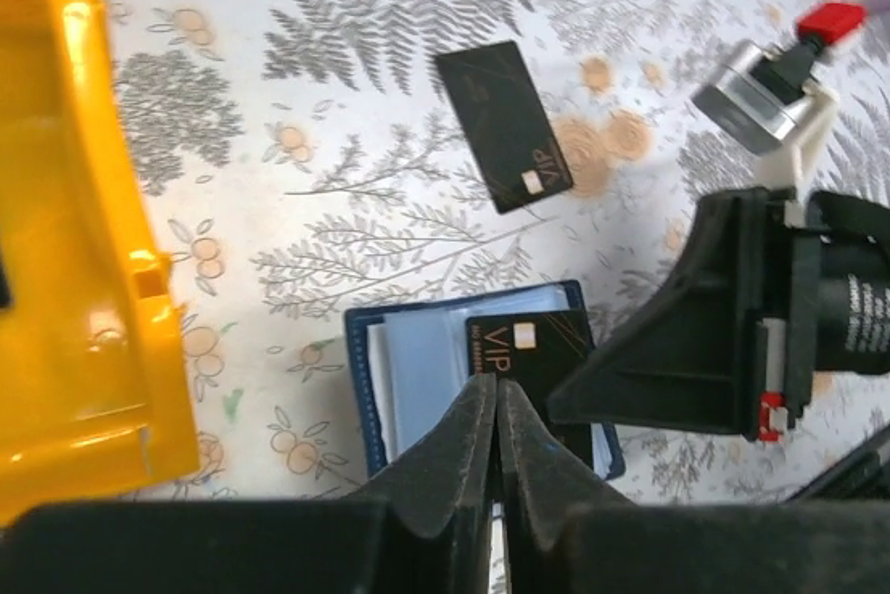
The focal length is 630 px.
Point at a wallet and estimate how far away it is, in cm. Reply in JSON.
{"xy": [406, 348], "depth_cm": 25.3}
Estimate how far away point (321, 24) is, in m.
0.284
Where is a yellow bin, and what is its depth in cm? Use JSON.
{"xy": [94, 396], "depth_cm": 22.1}
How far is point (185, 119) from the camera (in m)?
0.250
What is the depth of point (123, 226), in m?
0.167
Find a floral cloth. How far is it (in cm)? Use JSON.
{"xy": [313, 190], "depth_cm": 27.2}
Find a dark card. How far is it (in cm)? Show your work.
Pixel: (488, 82)
Endpoints: (473, 49), (537, 201)
Size in the image = √((537 - 473)² + (201 - 49)²) = 165 px
Physical size ≈ 8.4 cm
Distance = focal length × physical size / size in the image = 630 × 8.4 / 165 = 32.1 cm
